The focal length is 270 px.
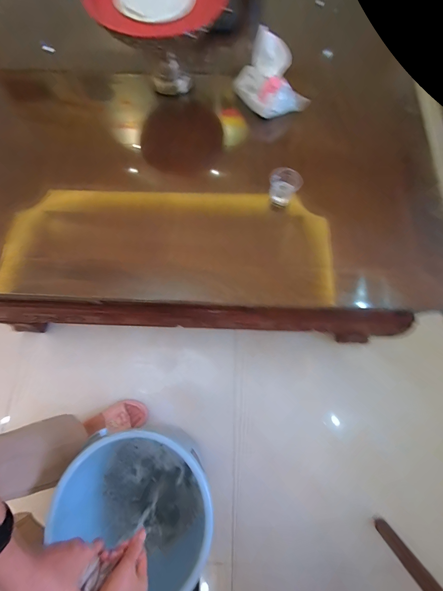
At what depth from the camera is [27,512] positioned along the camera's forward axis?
0.768 metres

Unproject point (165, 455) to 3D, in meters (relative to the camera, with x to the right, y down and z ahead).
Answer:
(-0.166, 0.477, 0.797)

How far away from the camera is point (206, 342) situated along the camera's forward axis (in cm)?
107.3

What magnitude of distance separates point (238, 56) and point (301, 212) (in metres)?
0.874

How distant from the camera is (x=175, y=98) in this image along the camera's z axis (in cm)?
74.5

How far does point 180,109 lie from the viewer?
76.7 cm

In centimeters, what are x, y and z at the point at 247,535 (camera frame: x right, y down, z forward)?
(8.5, 77.9, 86.9)

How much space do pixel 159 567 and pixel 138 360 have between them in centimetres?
61.8

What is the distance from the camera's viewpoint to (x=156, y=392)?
1072 mm

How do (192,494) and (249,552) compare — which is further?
(249,552)

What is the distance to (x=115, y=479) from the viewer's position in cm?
77.7

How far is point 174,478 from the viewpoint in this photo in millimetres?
774

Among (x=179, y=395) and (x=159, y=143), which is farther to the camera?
(x=179, y=395)

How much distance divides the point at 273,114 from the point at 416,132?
0.348 metres

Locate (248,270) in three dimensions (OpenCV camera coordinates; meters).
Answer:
(0.058, -0.054, 0.577)

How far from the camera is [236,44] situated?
3.366 ft

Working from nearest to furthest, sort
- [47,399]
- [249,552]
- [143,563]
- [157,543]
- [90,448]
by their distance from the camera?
[143,563]
[90,448]
[157,543]
[249,552]
[47,399]

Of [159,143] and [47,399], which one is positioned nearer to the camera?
[159,143]

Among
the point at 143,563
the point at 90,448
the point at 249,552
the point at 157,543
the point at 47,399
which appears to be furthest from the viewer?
the point at 47,399

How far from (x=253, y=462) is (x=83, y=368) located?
28.38 inches

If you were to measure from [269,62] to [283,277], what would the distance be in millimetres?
501

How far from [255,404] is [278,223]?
2.280 ft

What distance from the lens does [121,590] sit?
0.405 metres
